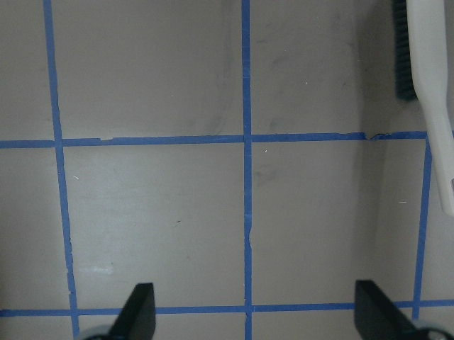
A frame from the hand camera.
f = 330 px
Looking at this photo, what's the depth of the brush handle at (424, 13)? [mm] Answer in JSON. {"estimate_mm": 354}
lateral offset of the brush handle at (424, 13) from the gripper fingers? [mm] Answer in JSON. Count right as positive. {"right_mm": 200}
